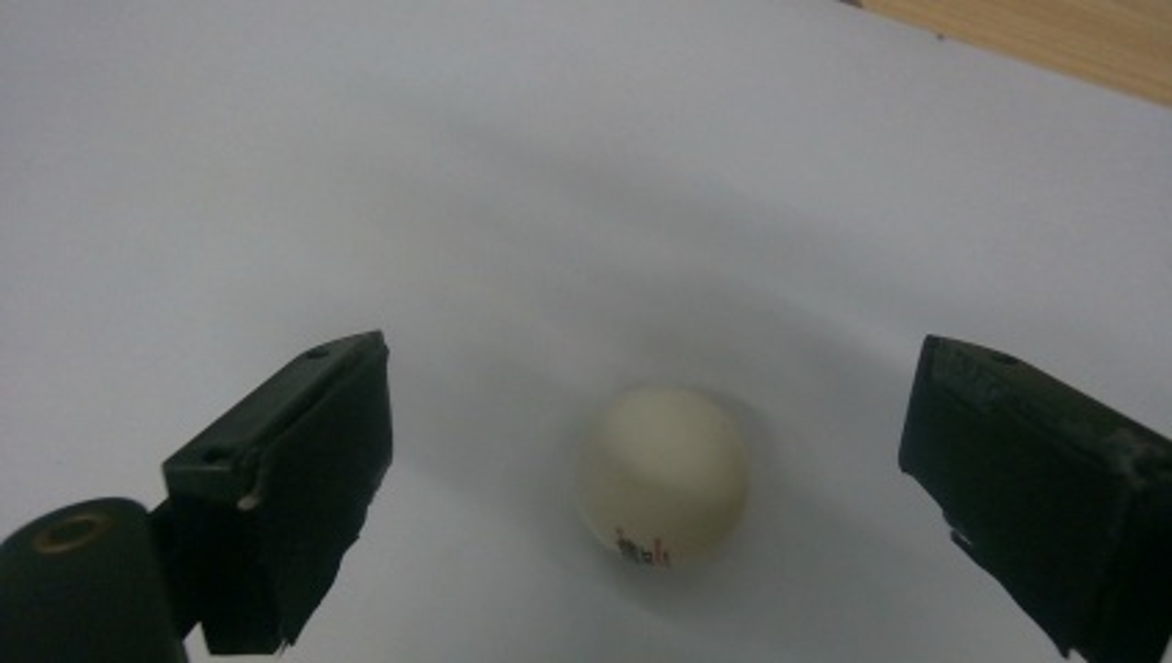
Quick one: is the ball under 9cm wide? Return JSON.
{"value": true}
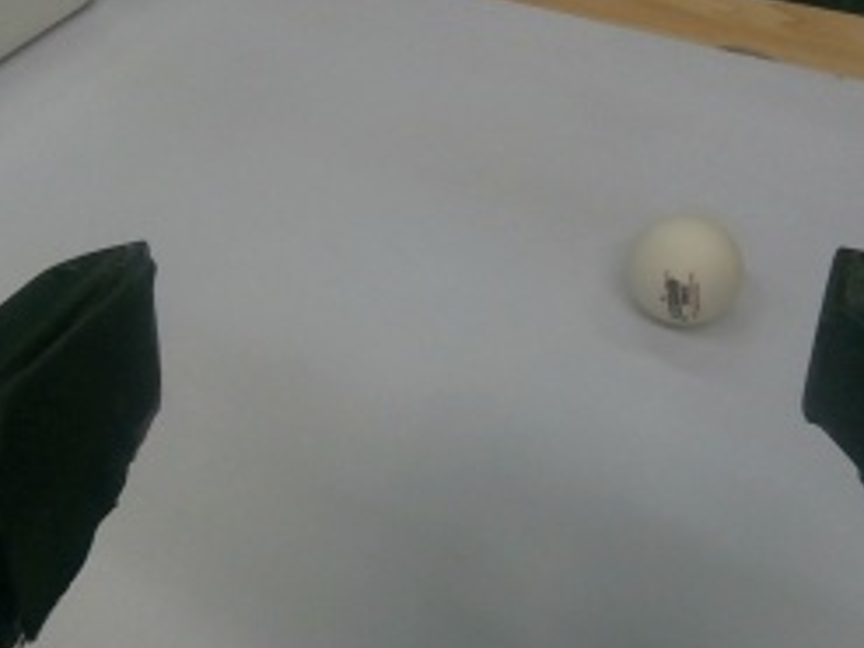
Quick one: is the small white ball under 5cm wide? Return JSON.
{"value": true}
